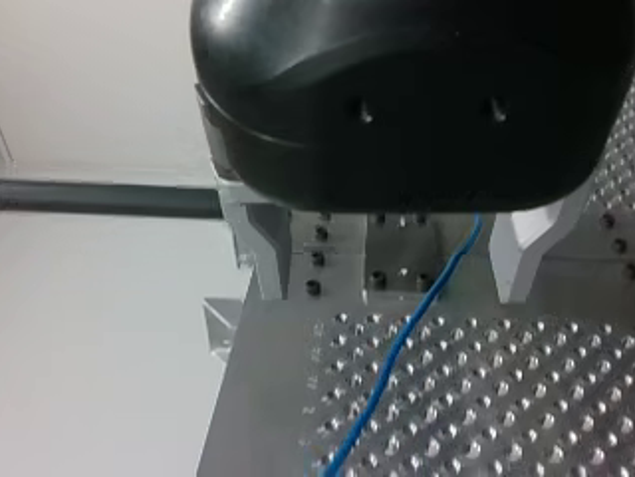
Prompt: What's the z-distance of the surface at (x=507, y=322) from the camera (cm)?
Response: Maybe 36.3 centimetres.

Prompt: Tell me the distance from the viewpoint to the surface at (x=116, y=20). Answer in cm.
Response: 154.9 centimetres or so.

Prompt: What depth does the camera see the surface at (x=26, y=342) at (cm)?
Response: Close to 132.1 centimetres.

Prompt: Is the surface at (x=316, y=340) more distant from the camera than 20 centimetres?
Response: Yep.

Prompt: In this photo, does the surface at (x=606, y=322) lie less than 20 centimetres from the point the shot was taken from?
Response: Nope.

